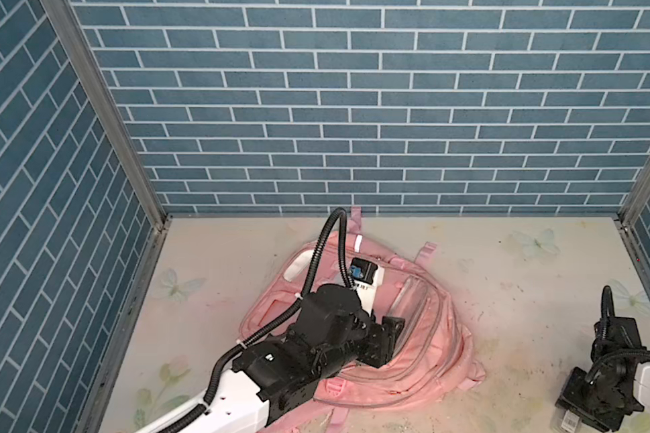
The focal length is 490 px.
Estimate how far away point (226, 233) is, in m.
1.195
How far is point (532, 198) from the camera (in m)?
1.241
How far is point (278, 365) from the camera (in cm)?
56.4
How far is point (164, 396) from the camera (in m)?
0.935
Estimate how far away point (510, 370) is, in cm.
97.8
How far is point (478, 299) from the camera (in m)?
1.075
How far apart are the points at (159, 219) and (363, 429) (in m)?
0.757
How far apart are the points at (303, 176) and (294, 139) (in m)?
0.105
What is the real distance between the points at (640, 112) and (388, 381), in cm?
78.0
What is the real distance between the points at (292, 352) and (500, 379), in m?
0.510
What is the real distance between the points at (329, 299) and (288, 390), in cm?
11.2
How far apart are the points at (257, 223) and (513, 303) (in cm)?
64.2
